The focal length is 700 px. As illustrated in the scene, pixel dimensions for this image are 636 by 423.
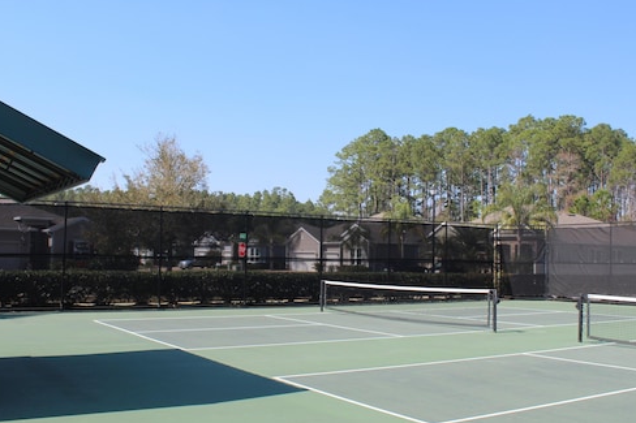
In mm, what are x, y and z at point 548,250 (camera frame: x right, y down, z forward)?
(8940, 1520, 27021)

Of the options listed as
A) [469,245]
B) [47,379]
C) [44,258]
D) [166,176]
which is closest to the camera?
[47,379]

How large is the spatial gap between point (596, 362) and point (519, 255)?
17438mm

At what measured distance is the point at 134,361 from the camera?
10274 millimetres

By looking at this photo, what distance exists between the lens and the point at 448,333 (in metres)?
14.3

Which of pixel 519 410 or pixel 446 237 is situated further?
pixel 446 237

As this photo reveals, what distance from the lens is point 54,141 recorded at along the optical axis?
25.4 feet

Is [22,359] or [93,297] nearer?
[22,359]

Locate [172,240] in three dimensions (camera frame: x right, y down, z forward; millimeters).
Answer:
(-4255, 843, 20850)

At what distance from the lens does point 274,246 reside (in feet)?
73.4

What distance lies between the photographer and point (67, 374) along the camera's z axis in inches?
360

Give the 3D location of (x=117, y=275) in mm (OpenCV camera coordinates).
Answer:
(-5651, 1808, 20165)

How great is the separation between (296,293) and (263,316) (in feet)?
15.1

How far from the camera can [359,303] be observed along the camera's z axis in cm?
2303

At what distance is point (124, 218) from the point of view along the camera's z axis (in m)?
20.5

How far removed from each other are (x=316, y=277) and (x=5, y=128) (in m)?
16.4

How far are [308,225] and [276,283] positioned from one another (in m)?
2.31

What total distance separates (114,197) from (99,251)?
72.5 ft

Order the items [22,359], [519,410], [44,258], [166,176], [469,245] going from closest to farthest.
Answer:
[519,410]
[22,359]
[44,258]
[469,245]
[166,176]

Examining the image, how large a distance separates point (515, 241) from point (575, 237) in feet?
8.51

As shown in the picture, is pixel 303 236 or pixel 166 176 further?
pixel 166 176

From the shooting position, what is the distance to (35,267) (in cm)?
1911

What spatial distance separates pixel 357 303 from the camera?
75.4 ft
